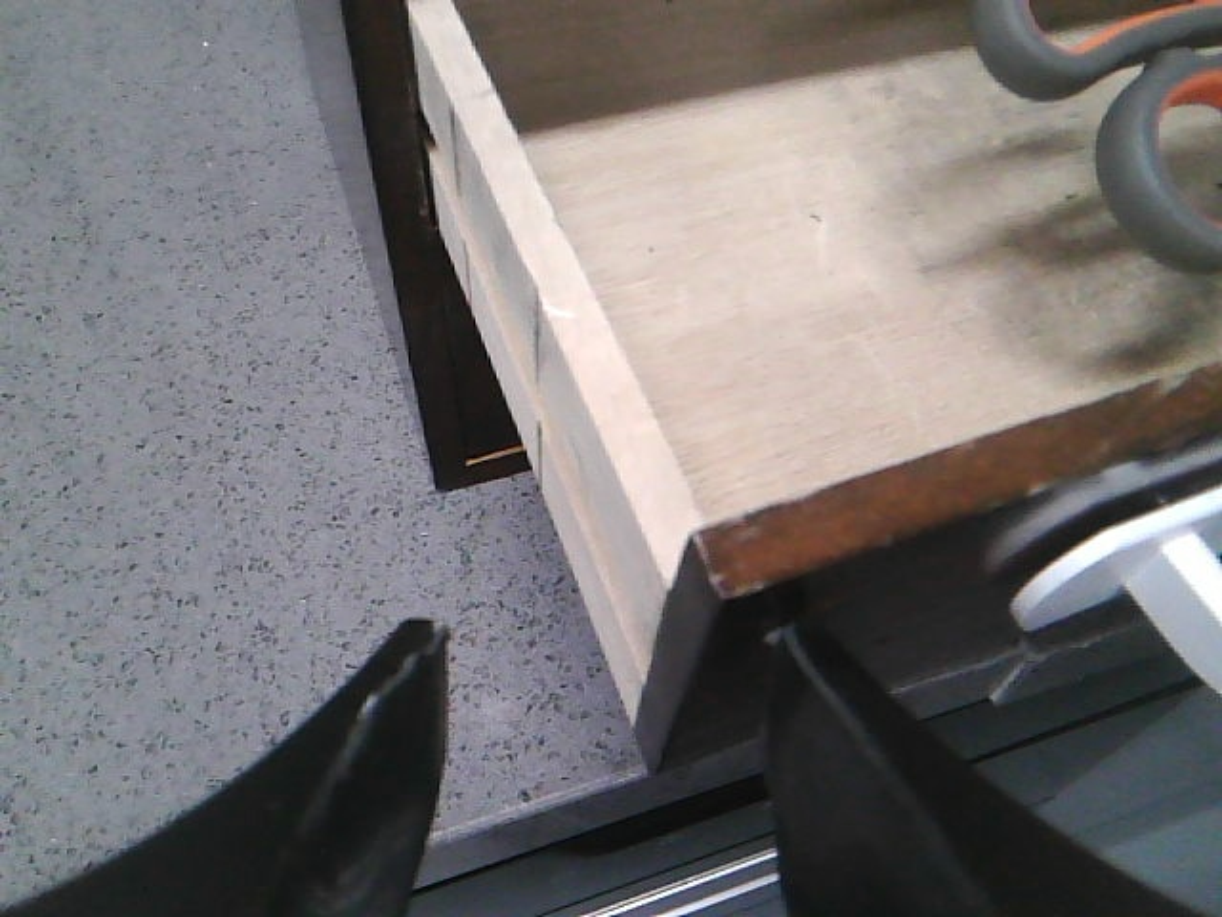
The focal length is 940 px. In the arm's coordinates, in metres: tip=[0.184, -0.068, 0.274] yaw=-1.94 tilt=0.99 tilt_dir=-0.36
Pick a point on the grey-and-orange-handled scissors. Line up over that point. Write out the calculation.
Grey-and-orange-handled scissors: pixel (1129, 96)
Spot straight below the gripper: below the picture
Error right in the picture ≈ 0.102 m
Error up in the picture ≈ 0.123 m
Picture right, in the arm's axes = (cos(yaw), sin(yaw)) = (cos(-1.94), sin(-1.94)) = (-0.361, -0.933)
Picture up, in the arm's axes = (-sin(yaw), cos(yaw)) = (0.933, -0.361)
Move = error right × picture right + error up × picture up = 0.102 × (-0.361, -0.933) + 0.123 × (0.933, -0.361) = (0.078, -0.140) m
Goal = tip + move = (0.184, -0.068) + (0.078, -0.140) = (0.262, -0.208) m
Distance to move = √(0.078² + (-0.140)²) = 0.160 m
Lined up before moving (within 0.02 m)? 0.160 ≥ 0.02, so no
